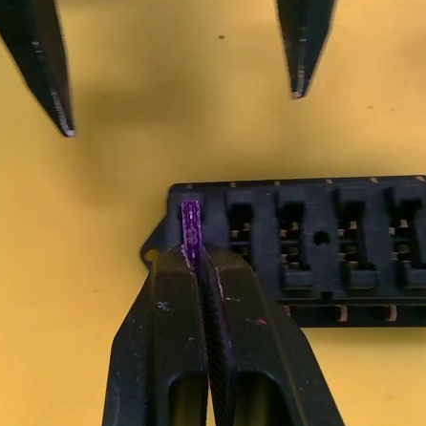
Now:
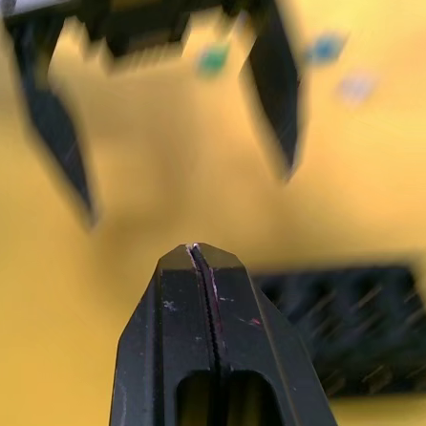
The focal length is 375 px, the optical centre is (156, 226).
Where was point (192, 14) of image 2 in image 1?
out of view
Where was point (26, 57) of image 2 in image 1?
out of view
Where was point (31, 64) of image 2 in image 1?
out of view
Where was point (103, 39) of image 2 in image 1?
out of view
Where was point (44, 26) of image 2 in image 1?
out of view
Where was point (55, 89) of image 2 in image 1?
out of view
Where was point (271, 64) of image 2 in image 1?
out of view
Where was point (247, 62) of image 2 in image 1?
out of view
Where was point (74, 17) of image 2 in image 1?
out of view
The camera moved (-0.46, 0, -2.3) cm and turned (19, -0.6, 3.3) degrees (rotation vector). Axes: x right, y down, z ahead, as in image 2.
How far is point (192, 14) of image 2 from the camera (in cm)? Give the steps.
Match in image 1: out of view, so can't triangulate
Depth: about 14.2 cm
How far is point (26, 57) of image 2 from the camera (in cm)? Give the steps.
Match in image 1: out of view, so can't triangulate
Depth: about 13.5 cm
